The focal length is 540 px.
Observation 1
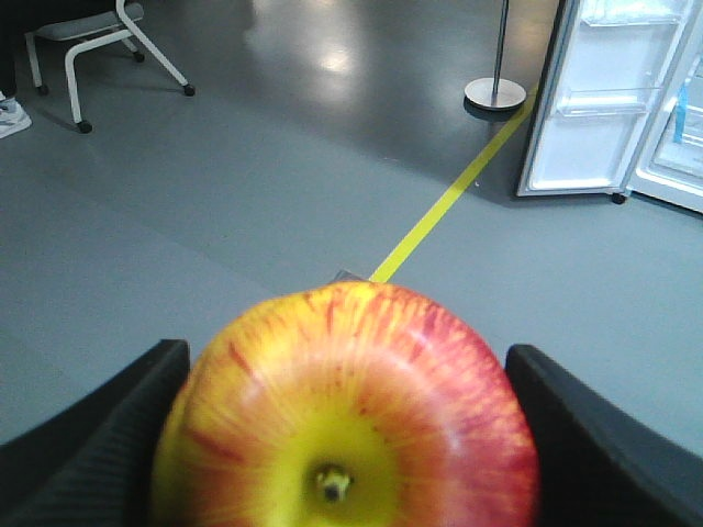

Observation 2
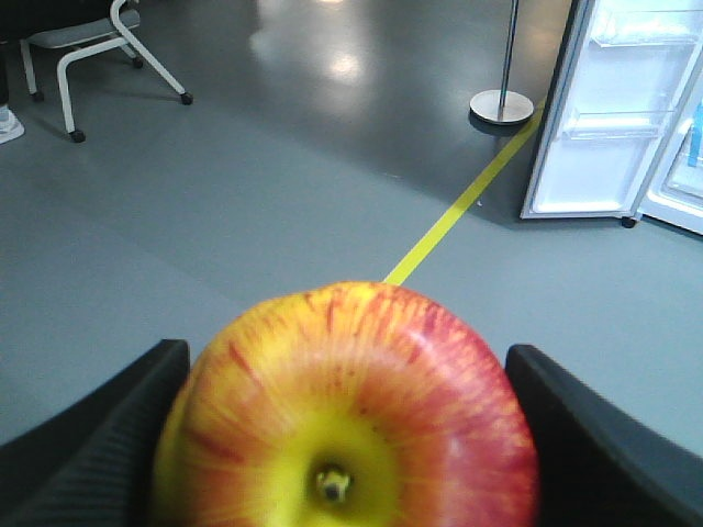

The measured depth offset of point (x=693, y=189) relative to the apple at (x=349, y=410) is 168 centimetres.
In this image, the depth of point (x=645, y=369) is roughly 145 centimetres.
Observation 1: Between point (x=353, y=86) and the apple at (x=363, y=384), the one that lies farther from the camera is point (x=353, y=86).
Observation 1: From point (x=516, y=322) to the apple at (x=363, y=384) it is 157 centimetres.
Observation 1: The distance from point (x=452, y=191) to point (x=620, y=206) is 59 centimetres.
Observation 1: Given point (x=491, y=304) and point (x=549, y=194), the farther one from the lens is point (x=549, y=194).
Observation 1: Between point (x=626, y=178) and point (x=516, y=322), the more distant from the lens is point (x=626, y=178).
